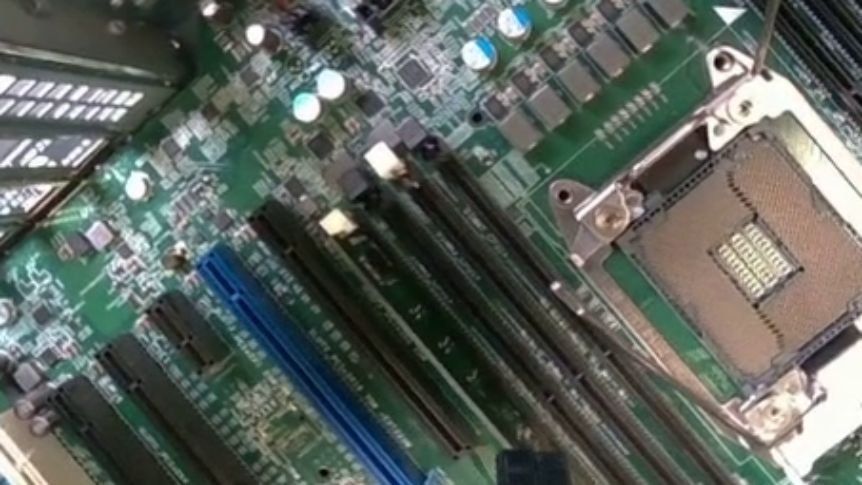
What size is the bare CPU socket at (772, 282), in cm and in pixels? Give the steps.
True size ~ 5.8 cm
Edge pixels: (689, 179), (822, 343)
Apparent size = sqrt((822 - 689)**2 + (343 - 179)**2) = 211 px
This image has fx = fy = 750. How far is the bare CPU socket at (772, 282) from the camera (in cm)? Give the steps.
Distance = focal length * true size / apparent size = 750 * 5.8 / 211 = 20.6 cm
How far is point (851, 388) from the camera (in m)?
0.197
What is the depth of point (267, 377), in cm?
22.2
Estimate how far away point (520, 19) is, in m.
0.201
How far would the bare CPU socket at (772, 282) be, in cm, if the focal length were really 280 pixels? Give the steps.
Distance = focal length * true size / apparent size = 280 * 5.8 / 211 = 7.7 cm
